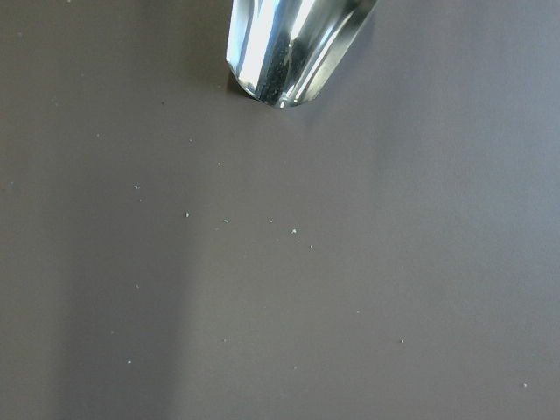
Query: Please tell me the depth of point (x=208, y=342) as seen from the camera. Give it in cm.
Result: Close to 30.9 centimeters.
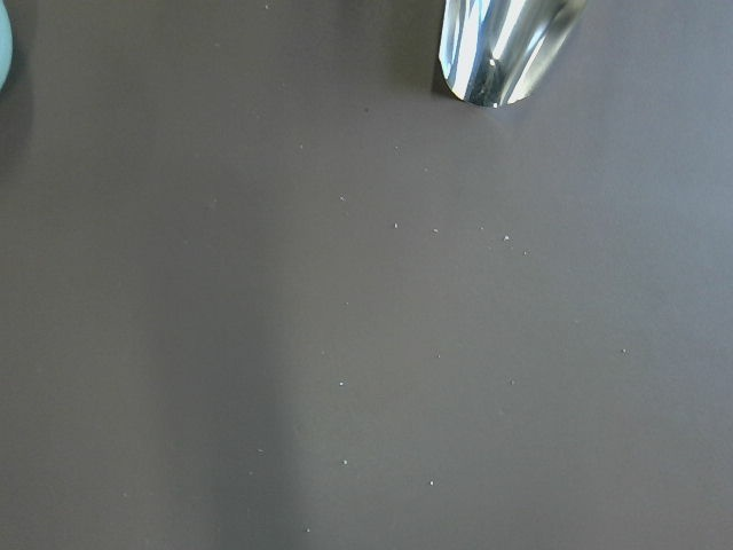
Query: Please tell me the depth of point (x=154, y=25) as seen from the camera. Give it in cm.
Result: Close to 36.3 centimeters.
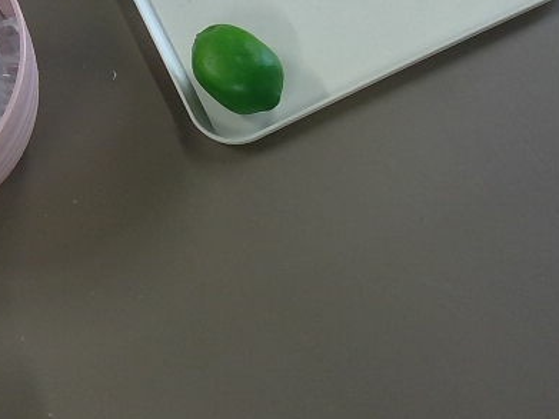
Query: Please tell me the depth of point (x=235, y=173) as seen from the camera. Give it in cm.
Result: Close to 45.3 centimeters.
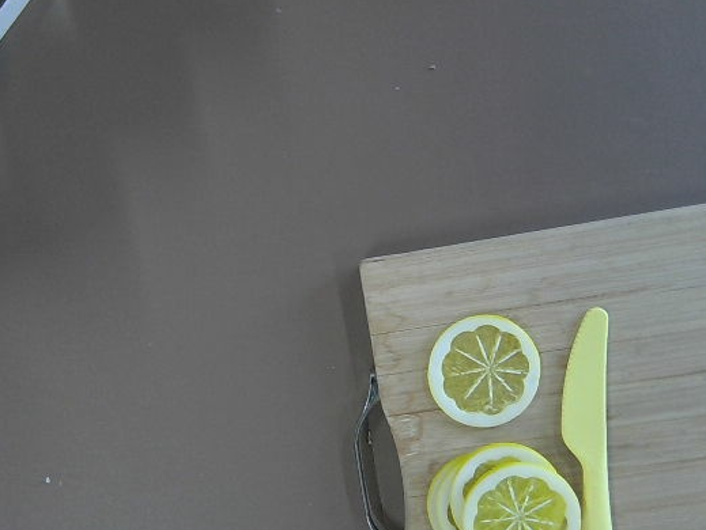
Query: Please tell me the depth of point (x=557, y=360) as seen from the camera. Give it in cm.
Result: Close to 33.3 centimeters.
